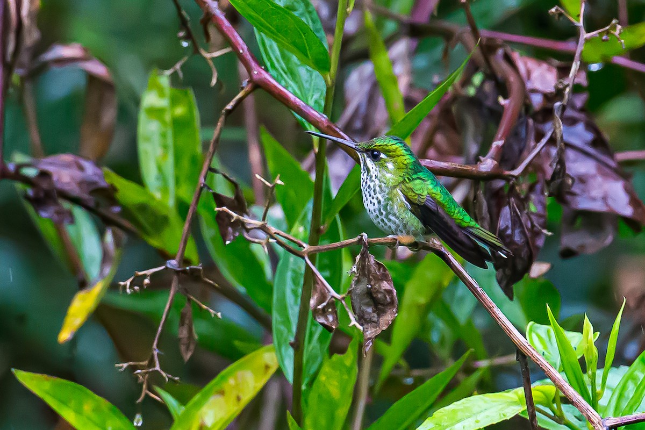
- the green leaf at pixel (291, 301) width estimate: 1in
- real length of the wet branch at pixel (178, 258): 5in
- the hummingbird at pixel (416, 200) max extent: 4in
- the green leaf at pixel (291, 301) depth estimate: 17in
